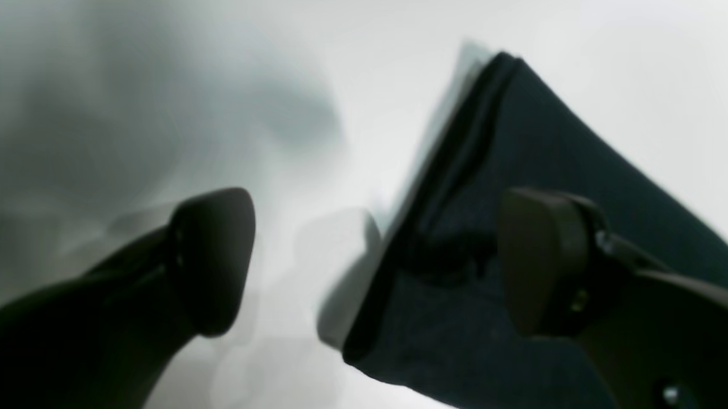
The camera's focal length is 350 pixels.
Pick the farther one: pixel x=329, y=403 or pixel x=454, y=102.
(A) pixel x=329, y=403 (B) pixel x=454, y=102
(B)
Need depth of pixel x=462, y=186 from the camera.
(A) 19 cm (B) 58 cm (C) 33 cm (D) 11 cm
(A)
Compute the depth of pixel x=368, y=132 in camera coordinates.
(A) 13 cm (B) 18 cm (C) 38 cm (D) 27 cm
(B)
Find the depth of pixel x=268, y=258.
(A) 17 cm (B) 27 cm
(A)
